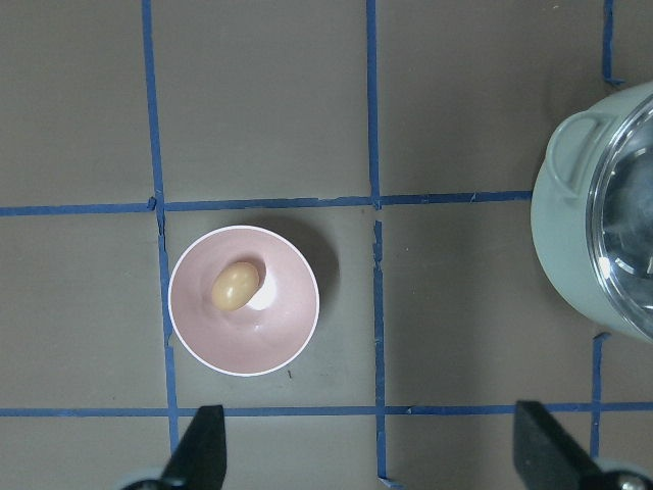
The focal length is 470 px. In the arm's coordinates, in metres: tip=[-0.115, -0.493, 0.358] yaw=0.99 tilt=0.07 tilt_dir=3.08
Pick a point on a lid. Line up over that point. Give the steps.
Lid: pixel (619, 209)
Spot straight below the gripper: (355, 281)
Offset right in the picture ~ 0.257 m
Offset up in the picture ~ 0.072 m
Picture right, in the arm's axes = (cos(yaw), sin(yaw)) = (cos(0.99), sin(0.99)) = (0.549, 0.836)
Picture up, in the arm's axes = (-sin(yaw), cos(yaw)) = (-0.836, 0.549)
Move = offset right * picture right + offset up * picture up = 0.257 * (0.549, 0.836) + 0.072 * (-0.836, 0.549) = (0.081, 0.254) m
Goal = tip + move = (-0.115, -0.493) + (0.081, 0.254) = (-0.034, -0.239) m
Length of the move = sqrt(0.081**2 + 0.254**2) = 0.267 m
Lined up before the move (within 0.02 m)? 0.267 >= 0.02, so no
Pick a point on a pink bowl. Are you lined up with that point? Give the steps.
Pink bowl: pixel (250, 341)
Spot straight below the gripper: (355, 281)
Offset right in the picture ~ -0.114 m
Offset up in the picture ~ -0.060 m
Picture right, in the arm's axes = (cos(yaw), sin(yaw)) = (cos(0.99), sin(0.99)) = (0.549, 0.836)
Picture up, in the arm's axes = (-sin(yaw), cos(yaw)) = (-0.836, 0.549)
Move = offset right * picture right + offset up * picture up = -0.114 * (0.549, 0.836) + (-0.060) * (-0.836, 0.549) = (-0.012, -0.128) m
Goal = tip + move = (-0.115, -0.493) + (-0.012, -0.128) = (-0.127, -0.621) m
Length of the move = sqrt((-0.012)**2 + (-0.128)**2) = 0.129 m
Lined up (within 0.02 m)? 0.129 >= 0.02, so no
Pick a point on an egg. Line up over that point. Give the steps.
Egg: pixel (237, 283)
Spot straight below the gripper: (355, 281)
Offset right in the picture ~ -0.123 m
Offset up in the picture ~ 0.004 m
Picture right, in the arm's axes = (cos(yaw), sin(yaw)) = (cos(0.99), sin(0.99)) = (0.549, 0.836)
Picture up, in the arm's axes = (-sin(yaw), cos(yaw)) = (-0.836, 0.549)
Move = offset right * picture right + offset up * picture up = -0.123 * (0.549, 0.836) + 0.004 * (-0.836, 0.549) = (-0.071, -0.101) m
Goal = tip + move = (-0.115, -0.493) + (-0.071, -0.101) = (-0.186, -0.594) m
Length of the move = sqrt((-0.071)**2 + (-0.101)**2) = 0.123 m
Lined up before the move (within 0.02 m)? 0.123 >= 0.02, so no
